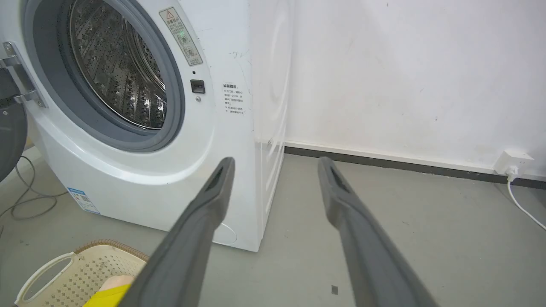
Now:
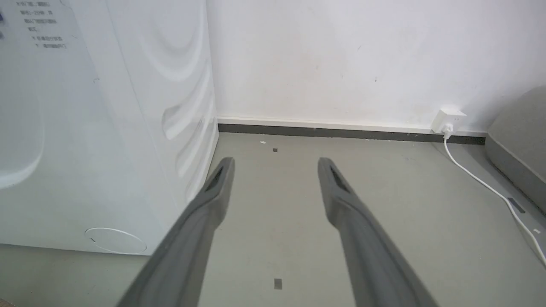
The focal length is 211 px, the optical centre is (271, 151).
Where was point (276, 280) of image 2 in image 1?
[333, 287]
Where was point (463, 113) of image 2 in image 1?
[530, 157]
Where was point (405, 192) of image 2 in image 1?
[460, 229]
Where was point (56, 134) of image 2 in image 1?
[214, 156]
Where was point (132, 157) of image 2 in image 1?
[254, 175]
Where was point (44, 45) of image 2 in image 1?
[230, 111]
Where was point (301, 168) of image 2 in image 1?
[357, 194]
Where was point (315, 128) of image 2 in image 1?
[371, 158]
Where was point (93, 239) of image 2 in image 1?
hidden
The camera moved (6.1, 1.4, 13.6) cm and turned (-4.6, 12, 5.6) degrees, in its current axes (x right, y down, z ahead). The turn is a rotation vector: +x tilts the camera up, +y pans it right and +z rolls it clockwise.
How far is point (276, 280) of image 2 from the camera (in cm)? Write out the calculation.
Same point in image 1: (333, 287)
Lens distortion: small
With the camera's turn undone = (333, 287) rotated by (4.6, -12, -5.6) degrees = (296, 255)
Disparity in y = 255 - 280 = -25 px
Pixels from centre = 255 - 151 = 104 px
Depth = (focal length · move down - pixels from centre · move ahead) / disparity = (211 · 1.4 - 104 · 13.6) / (-25) = (295.4 - 1414.4) / (-25) = -1119 / (-25) = 44.8 cm
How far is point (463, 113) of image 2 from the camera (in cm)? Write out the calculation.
Same point in image 1: (530, 157)
Lens distortion: too large to triangulate
Depth ≈ 78.5 cm
